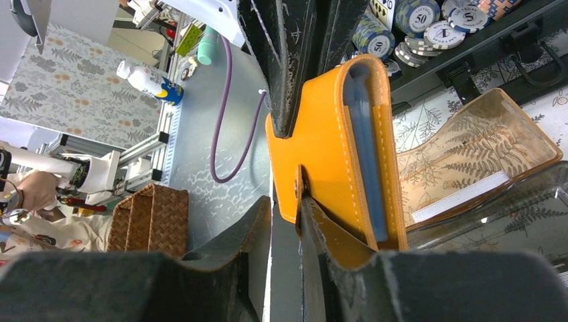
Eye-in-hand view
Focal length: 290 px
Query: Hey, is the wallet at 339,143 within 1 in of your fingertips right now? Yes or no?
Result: no
